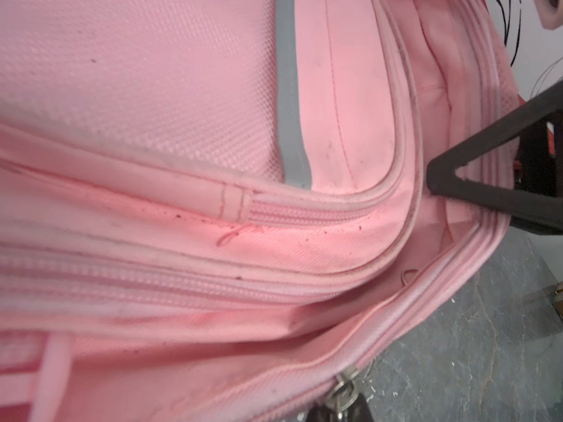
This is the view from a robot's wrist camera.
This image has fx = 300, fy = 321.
farthest of the surface at x=436, y=168 and the surface at x=209, y=256 ... surface at x=436, y=168
nearest to cam (the surface at x=457, y=187|the surface at x=23, y=295) ... surface at x=23, y=295
Euclidean the surface at x=298, y=65–the surface at x=170, y=183 (centimetres) ... 6.8
closer one (the surface at x=298, y=65, the surface at x=170, y=183) ... surface at x=170, y=183
the surface at x=32, y=380 to the surface at x=23, y=295 straight line (centimetres) ... 1.7
camera depth of the surface at x=32, y=380 (centimetres) ... 7.0
